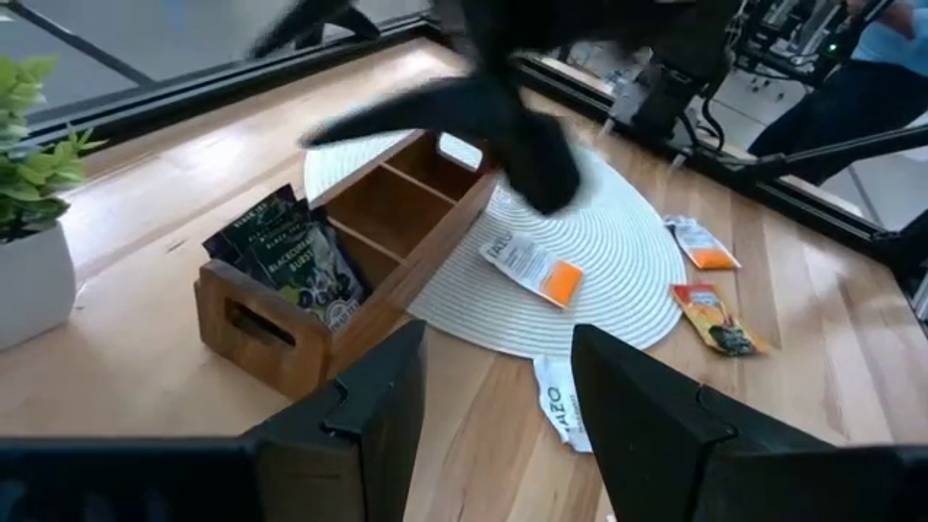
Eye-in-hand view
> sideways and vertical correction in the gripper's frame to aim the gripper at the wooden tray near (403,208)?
left by 5.8 cm, down by 2.3 cm
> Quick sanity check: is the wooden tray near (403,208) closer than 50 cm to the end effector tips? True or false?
true
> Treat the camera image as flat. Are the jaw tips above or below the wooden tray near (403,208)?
below
